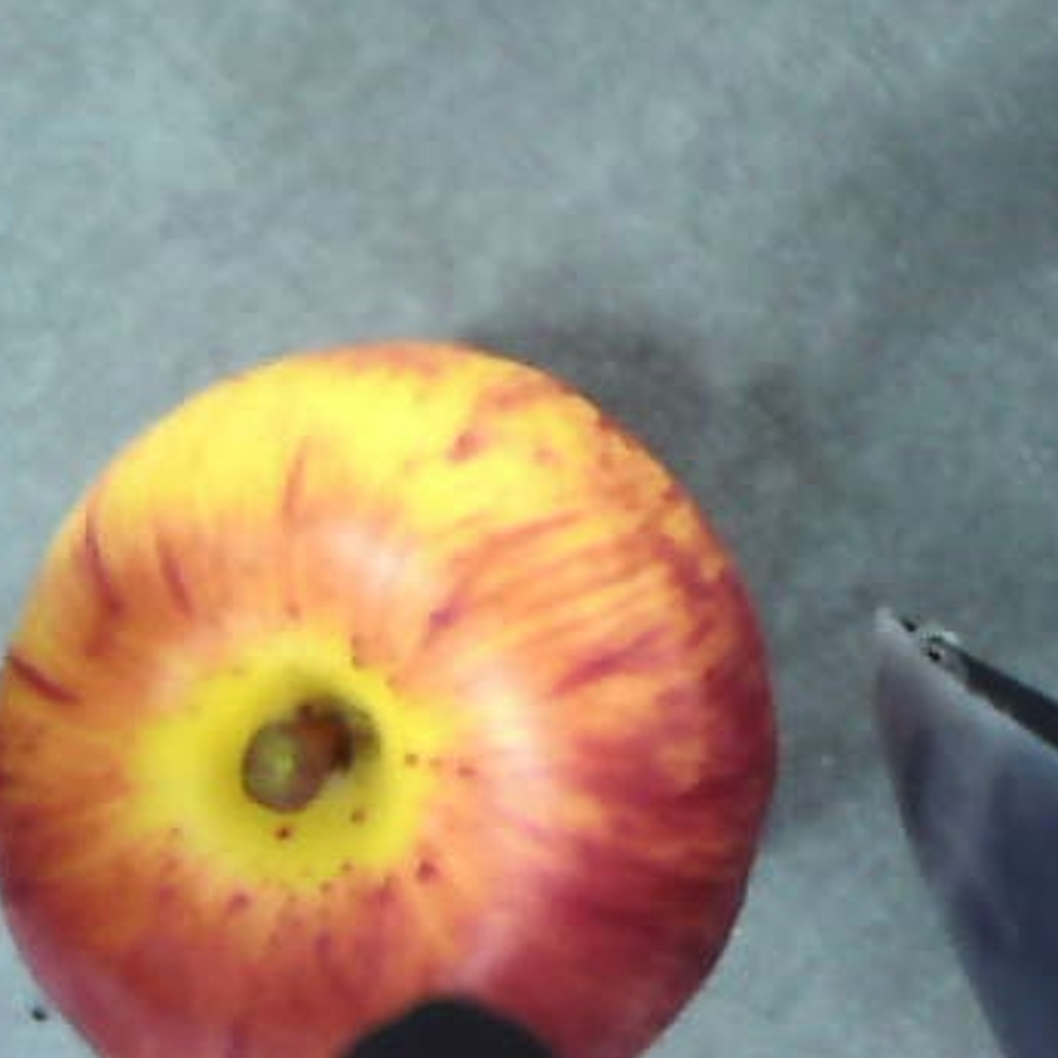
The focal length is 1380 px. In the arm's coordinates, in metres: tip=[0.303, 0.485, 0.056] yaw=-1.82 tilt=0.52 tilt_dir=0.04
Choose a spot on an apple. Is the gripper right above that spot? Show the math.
Apple: at (375, 728)
Where the gripper would land: (428, 648)
Gap right in the picture ≈ 0.000 m
Gap up in the picture ≈ -0.004 m
Picture right, in the arm's axes = (cos(yaw), sin(yaw)) = (cos(-1.82), sin(-1.82)) = (-0.247, -0.969)
Picture up, in the arm's axes = (-sin(yaw), cos(yaw)) = (0.969, -0.247)
Move = gap right · picture right + gap up · picture up = 0.000 · (-0.247, -0.969) + (-0.004) · (0.969, -0.247) = (-0.004, 0.001) m
New position = tip + move = (0.303, 0.485) + (-0.004, 0.001) = (0.299, 0.486) m
Distance to move = √((-0.004)² + 0.001²) = 0.004 m
Lined up (within 0.02 m)? 0.004 < 0.02, so yes
